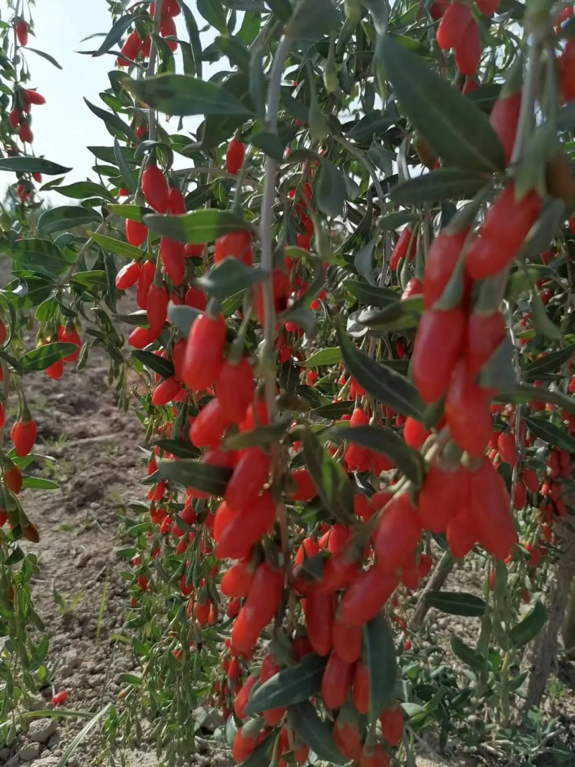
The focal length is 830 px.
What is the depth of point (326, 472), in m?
0.174
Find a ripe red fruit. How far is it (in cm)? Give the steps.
Pixel: (491, 510)
Edges: (484, 458), (502, 558)
Apparent size = √((502 - 484)² + (558 - 458)²) = 102 px
Real size ≈ 1.9 cm
Distance from the camera = focal length × real size / apparent size = 830 × 1.9 / 102 = 15.5 cm
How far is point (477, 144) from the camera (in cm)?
15.0
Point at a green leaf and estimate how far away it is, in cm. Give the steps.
Pixel: (443, 113)
Edges: (381, 44), (494, 171)
Apparent size = √((494 - 381)² + (171 - 44)²) = 170 px
Real size ≈ 3.1 cm
Distance from the camera = focal length × real size / apparent size = 830 × 3.1 / 170 = 15.1 cm
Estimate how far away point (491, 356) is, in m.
0.141
